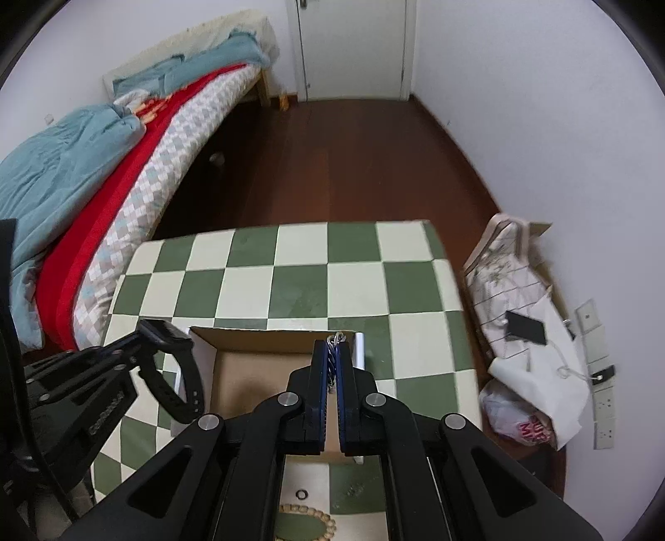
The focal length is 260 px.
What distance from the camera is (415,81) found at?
5.065ft

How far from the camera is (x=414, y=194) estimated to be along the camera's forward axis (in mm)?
1093

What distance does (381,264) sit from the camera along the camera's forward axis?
35.5cm

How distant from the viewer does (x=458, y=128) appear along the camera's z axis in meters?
1.145

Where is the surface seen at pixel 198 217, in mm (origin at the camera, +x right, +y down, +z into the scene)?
(-633, -312, 1082)

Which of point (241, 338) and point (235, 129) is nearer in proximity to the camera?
point (241, 338)

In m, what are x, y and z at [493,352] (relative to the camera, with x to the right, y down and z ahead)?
(0.424, 0.183, 0.553)

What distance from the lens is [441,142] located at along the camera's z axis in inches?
53.61

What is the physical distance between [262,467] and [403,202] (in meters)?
1.143

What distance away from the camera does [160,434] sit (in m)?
0.238

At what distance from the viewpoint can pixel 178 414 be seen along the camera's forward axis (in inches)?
5.85

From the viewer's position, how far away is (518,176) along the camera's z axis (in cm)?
74.4

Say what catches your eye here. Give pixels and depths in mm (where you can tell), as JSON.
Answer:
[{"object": "box", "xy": [249, 375], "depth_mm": 282}, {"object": "wooden bead bracelet", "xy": [308, 516]}, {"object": "small ring", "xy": [301, 494]}, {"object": "silver chain", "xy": [336, 338]}]

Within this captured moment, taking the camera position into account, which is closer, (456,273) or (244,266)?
(244,266)

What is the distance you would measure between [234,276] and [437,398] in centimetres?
31.7

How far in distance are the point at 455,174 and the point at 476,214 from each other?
30.5 cm

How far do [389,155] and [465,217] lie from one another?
552 millimetres
